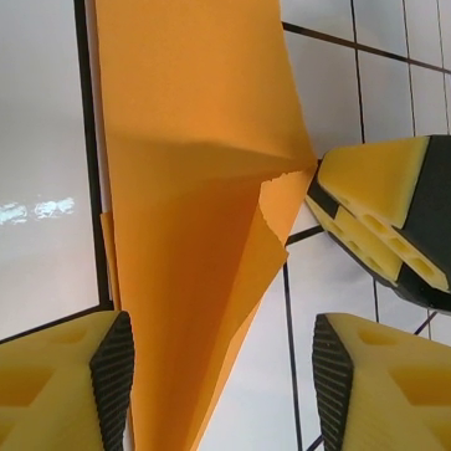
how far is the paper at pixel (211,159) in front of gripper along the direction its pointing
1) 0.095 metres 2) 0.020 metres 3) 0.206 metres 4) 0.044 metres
1) 0.095 metres

